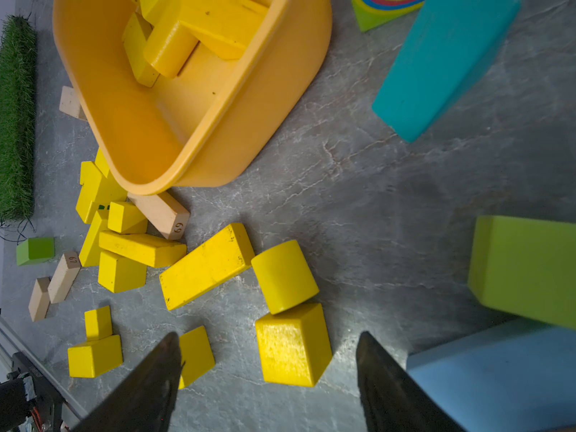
Operator: From the camera's view, to catch the yellow cube located at (281, 269) before it topples sideways into the green block located at (538, 275), put the support on its left or right side?
Robot: right
Operator: Suppose a calibration error shifted a marker from the yellow cube located at (281, 269) to the green block located at (538, 275). In which direction is the shift, left or right?
Robot: right
